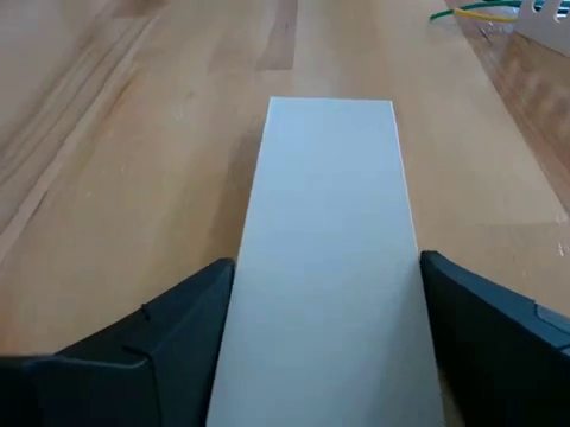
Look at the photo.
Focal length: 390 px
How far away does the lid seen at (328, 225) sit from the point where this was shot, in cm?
11cm
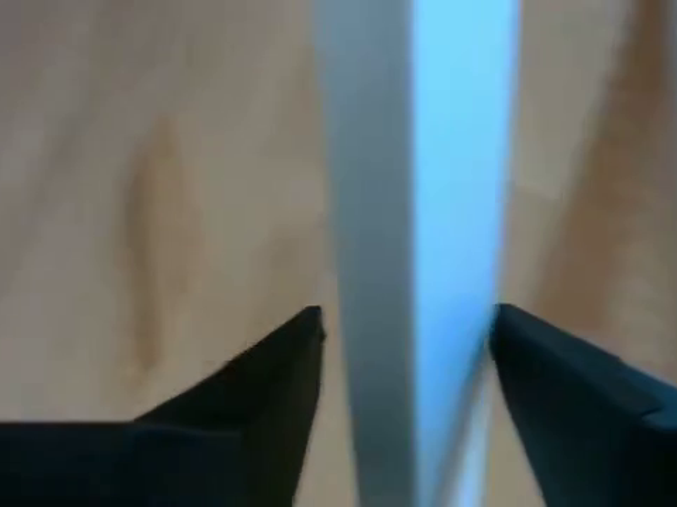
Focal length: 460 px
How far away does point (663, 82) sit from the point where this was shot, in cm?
19cm
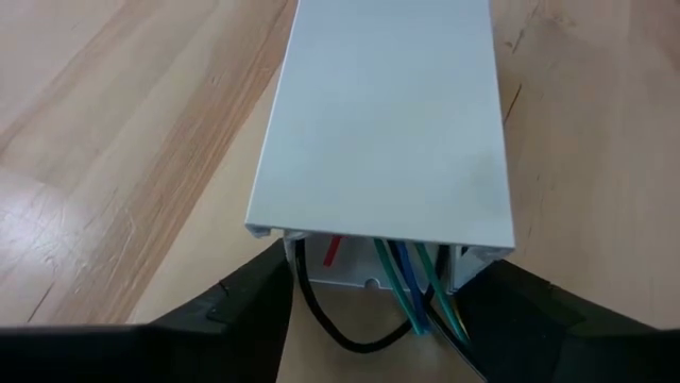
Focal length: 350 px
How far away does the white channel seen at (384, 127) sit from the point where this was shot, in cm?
8cm
